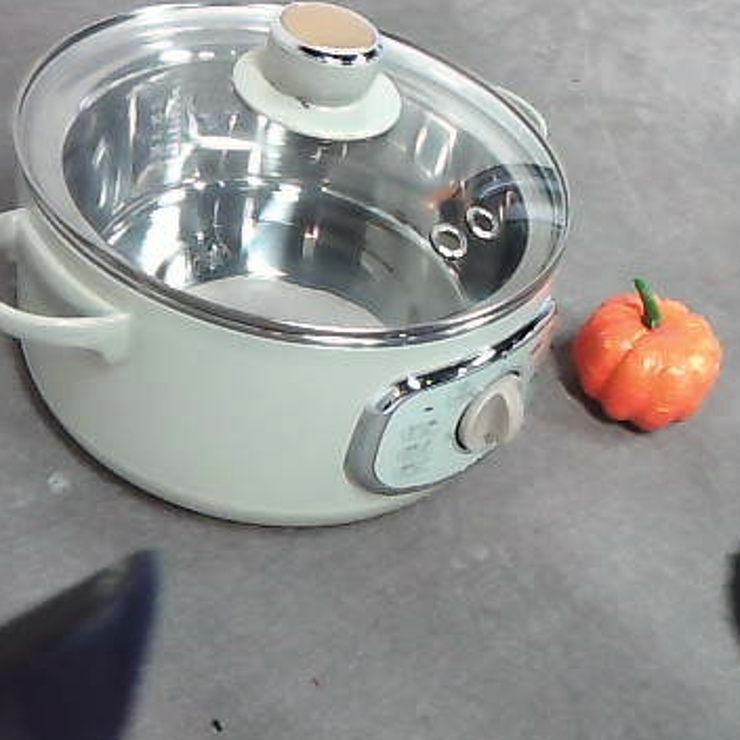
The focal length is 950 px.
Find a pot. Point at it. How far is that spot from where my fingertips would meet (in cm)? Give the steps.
Where the fingertips would meet: at (447, 576), depth ≈ 13.3 cm
Pot: at (242, 396), depth ≈ 36.3 cm
Forward = object depth − fingertip depth = 36.3 − 13.3 = 23.0 cm
Right of the fingertips ≈ -7.8 cm
Down from the fingertips ≈ -2.2 cm
Total distance = √(forward² + right² + down²) = √(23.0² + (-7.8)² + (-2.2)²) = 24.4 cm
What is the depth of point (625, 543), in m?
0.491
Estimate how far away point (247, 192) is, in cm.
50.8
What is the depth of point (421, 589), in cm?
44.3
